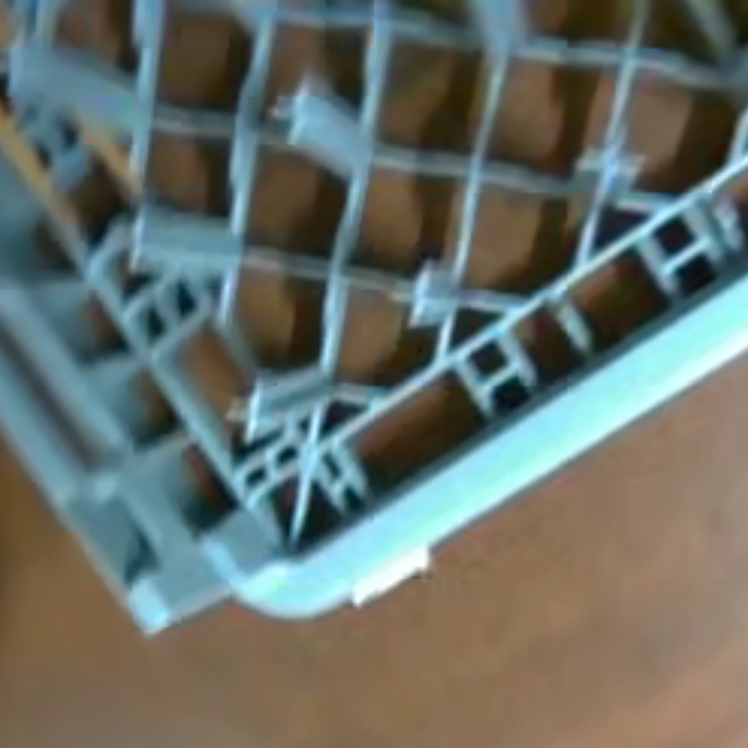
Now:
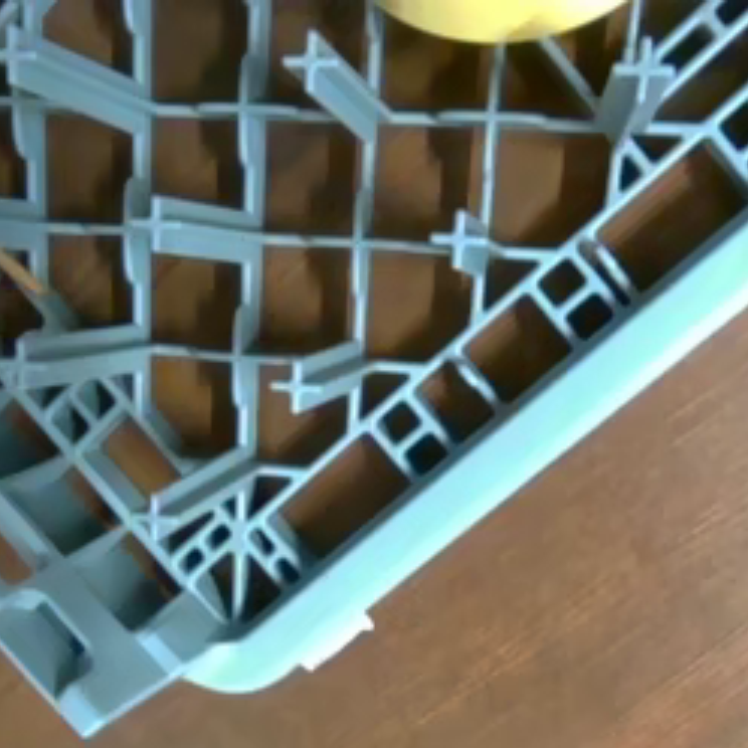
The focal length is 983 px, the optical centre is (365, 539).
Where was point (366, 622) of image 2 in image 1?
[423, 561]
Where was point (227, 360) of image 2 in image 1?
[322, 275]
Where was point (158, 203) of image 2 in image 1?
[293, 96]
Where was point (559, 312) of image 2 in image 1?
[665, 266]
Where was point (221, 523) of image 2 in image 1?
[291, 442]
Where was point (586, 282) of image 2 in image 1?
[696, 238]
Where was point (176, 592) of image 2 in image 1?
[235, 507]
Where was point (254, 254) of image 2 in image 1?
[364, 171]
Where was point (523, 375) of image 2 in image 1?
[619, 326]
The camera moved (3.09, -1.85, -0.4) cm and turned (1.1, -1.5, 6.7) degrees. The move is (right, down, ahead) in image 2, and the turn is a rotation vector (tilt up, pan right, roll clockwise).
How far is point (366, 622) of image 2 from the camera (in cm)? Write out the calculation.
In image 1: (423, 561)
Lens distortion: small
Corrected for the turn = (423, 561) rotated by (-1.1, 1.5, -6.7) degrees = (452, 571)
Shift in x = 452 − 366 = 86 px
Pixels from centre = 452 − 365 = 87 px
Depth = (focal length × move right − pixels from centre × move ahead) ÷ shift = (983 × 3.09 − 87 × (-0.4)) ÷ 86 = (3037.47 − (-34.8)) ÷ 86 = 3072.27 ÷ 86 = 35.7 cm
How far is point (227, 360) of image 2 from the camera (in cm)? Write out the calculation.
In image 1: (322, 275)
Lens distortion: small
Corrected for the turn = (322, 275) rotated by (-1.1, 1.5, -6.7) degrees = (319, 301)
Shift in x = 319 − 227 = 92 px
Pixels from centre = 319 − 365 = -46 px
Depth = (focal length × move right − pixels from centre × move ahead) ÷ shift = (983 × 3.09 − (-46) × (-0.4)) ÷ 92 = (3037.47 − 18.4) ÷ 92 = 3019.07 ÷ 92 = 32.8 cm
